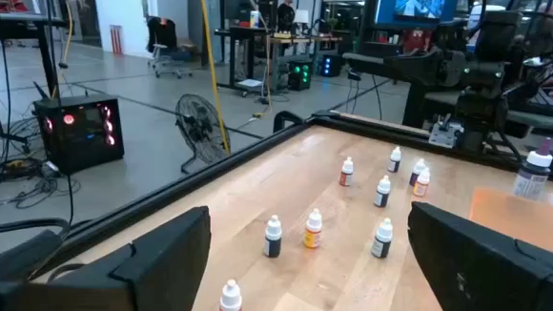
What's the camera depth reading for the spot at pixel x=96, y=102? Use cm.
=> 202.0cm
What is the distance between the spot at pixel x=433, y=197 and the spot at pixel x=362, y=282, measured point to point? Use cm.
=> 25.2cm
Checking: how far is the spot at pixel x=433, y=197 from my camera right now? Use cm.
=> 50.4cm
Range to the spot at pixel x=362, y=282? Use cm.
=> 32.6cm
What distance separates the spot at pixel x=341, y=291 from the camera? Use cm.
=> 31.5cm
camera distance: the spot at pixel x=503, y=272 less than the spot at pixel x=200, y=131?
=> yes
